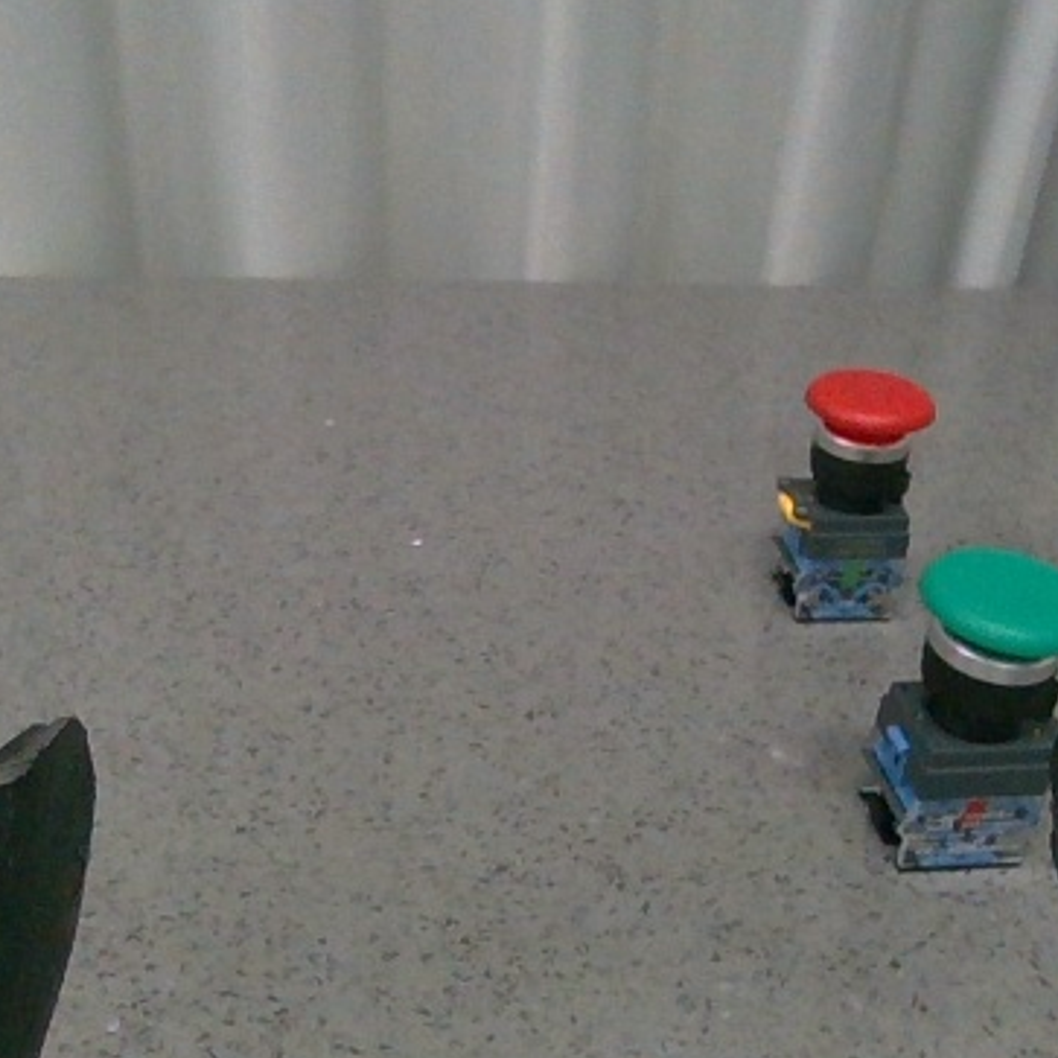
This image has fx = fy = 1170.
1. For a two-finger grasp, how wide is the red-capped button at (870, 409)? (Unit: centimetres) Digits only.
3.8
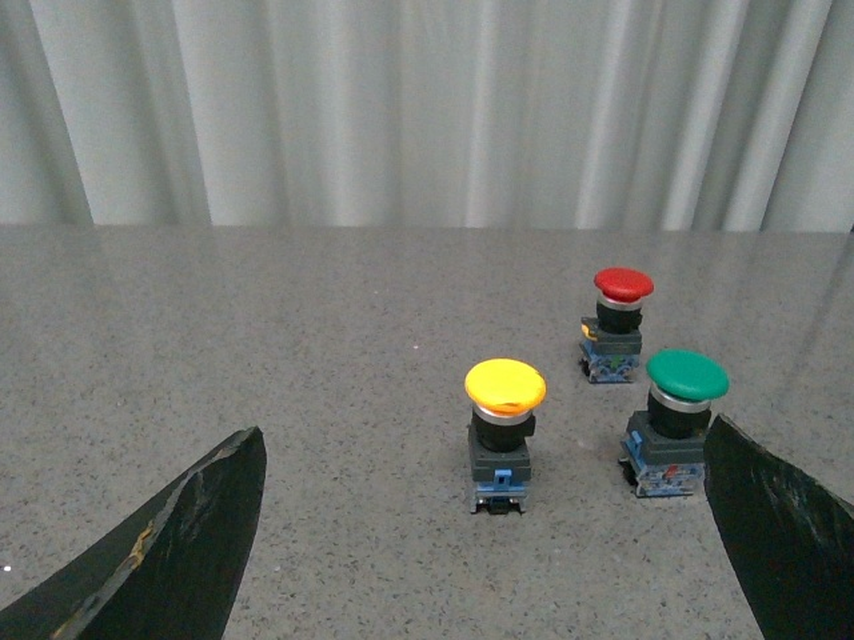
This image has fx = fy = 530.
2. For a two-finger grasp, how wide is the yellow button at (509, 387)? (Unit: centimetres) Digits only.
3.7
